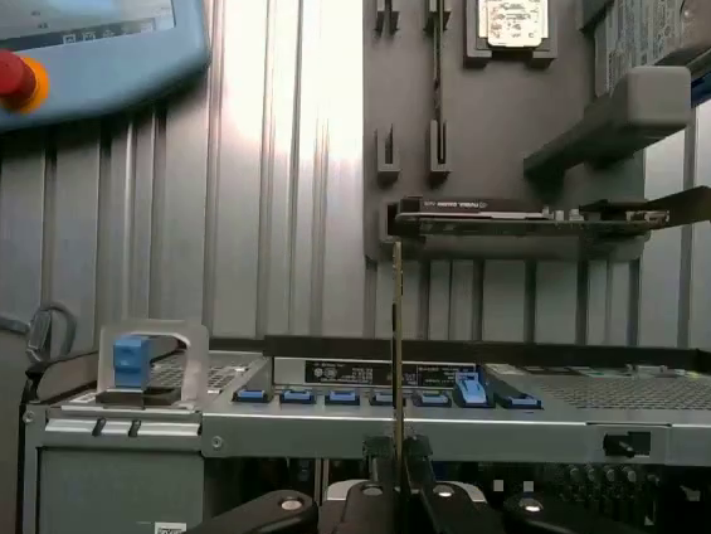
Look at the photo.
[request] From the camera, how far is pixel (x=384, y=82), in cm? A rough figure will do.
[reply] Close to 36 cm.
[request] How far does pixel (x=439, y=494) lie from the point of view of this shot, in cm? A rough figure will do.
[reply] Approximately 10 cm.
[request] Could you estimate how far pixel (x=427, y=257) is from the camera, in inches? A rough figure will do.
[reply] It's about 14 in away.
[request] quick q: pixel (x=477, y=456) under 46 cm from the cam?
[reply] Yes.
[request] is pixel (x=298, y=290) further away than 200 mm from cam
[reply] Yes.
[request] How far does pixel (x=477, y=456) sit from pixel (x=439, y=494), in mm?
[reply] I get 100 mm.
